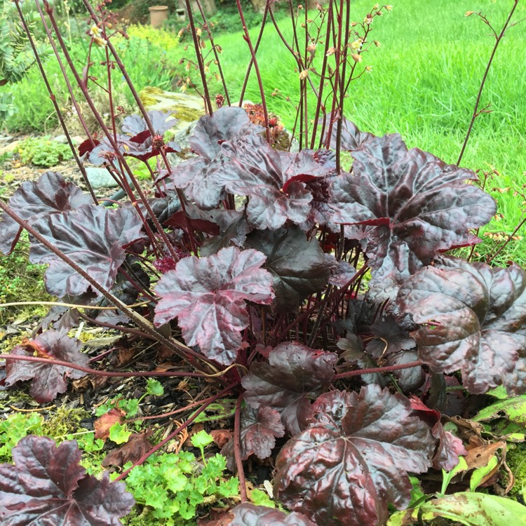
Question: please estimate depth for the small green leaf seen at [482, 473]
Answer: About 596 mm from the camera.

Question: Does the dark purple leaf seen at [407, 205] measure wider than 50 mm across?
Answer: Yes

Question: Quick check: width of the red stem seen at [174, 433]?
Answer: Roughly 4 mm.

Question: If I'm looking through this camera, how far away is the dark purple leaf seen at [407, 205]?
Answer: The dark purple leaf seen at [407, 205] sits about 612 mm away.

Question: How far from the camera would you say the red stem seen at [174, 433] is?
Answer: Approximately 653 mm.

